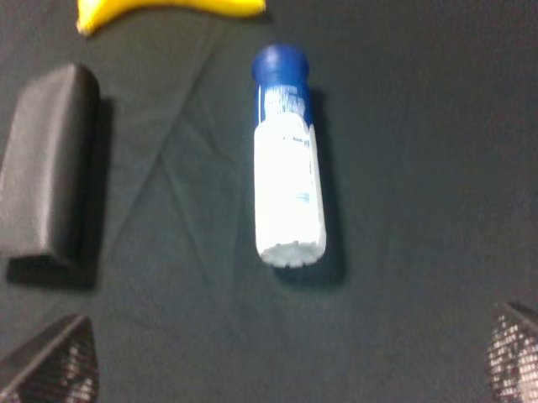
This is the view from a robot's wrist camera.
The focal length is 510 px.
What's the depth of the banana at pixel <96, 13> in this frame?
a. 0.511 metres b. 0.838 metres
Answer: a. 0.511 metres
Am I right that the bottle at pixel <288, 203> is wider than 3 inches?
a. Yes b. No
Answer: b. No
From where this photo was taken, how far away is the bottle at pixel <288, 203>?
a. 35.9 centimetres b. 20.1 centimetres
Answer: a. 35.9 centimetres
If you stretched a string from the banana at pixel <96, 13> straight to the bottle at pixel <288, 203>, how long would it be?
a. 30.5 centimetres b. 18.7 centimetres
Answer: a. 30.5 centimetres
